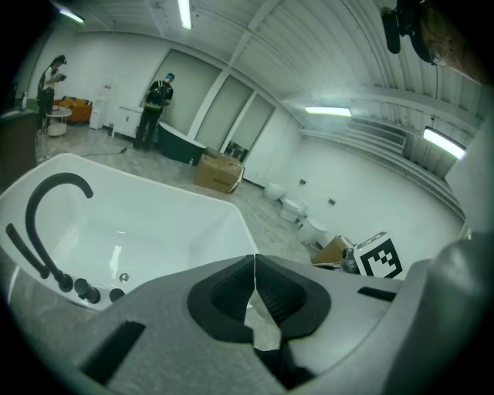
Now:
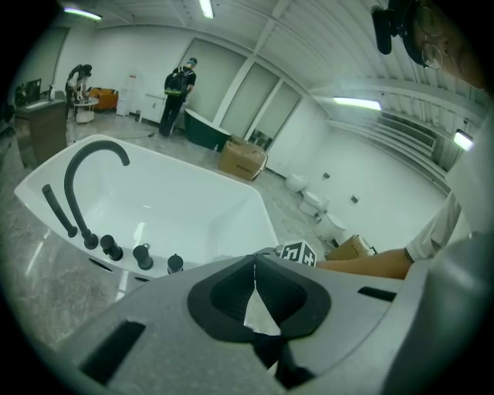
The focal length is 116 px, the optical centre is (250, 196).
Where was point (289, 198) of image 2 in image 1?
[269, 207]
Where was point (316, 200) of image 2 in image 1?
[295, 206]
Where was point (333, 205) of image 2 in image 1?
[312, 209]
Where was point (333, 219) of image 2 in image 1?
[314, 223]
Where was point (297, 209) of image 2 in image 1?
[278, 217]
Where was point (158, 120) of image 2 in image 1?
[132, 135]
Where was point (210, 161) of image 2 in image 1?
[186, 176]
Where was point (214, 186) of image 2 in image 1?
[190, 205]
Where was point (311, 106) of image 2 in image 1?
[284, 116]
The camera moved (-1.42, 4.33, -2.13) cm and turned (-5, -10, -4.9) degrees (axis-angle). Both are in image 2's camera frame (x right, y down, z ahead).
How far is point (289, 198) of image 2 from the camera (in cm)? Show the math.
Match in image 1: (269, 207)
Lens distortion: small
Corrected for the turn = (269, 207) rotated by (5, 10, 4.9) degrees = (290, 200)
Disparity in y = 200 - 198 = 2 px, too small to triangulate
Depth by eye ≈ 290.1 cm
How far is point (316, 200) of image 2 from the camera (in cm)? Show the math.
Match in image 1: (295, 206)
Lens distortion: small
Corrected for the turn = (295, 206) rotated by (5, 10, 4.9) degrees = (319, 201)
Disparity in x = 319 - 316 = 3 px, too small to triangulate
Depth by eye ≈ 260.0 cm
